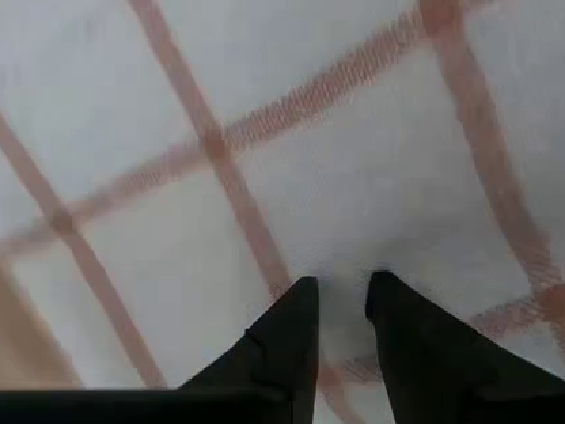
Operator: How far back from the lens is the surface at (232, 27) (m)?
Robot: about 0.101 m
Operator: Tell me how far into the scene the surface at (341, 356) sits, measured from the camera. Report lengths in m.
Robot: about 0.120 m
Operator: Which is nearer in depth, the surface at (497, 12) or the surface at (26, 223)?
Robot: the surface at (497, 12)
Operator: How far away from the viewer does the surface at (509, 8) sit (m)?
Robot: about 0.081 m
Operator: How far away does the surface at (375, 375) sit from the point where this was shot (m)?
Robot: about 0.118 m
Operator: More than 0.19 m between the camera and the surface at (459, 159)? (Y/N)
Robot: N
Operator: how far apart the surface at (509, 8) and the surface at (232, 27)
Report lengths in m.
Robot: about 0.057 m
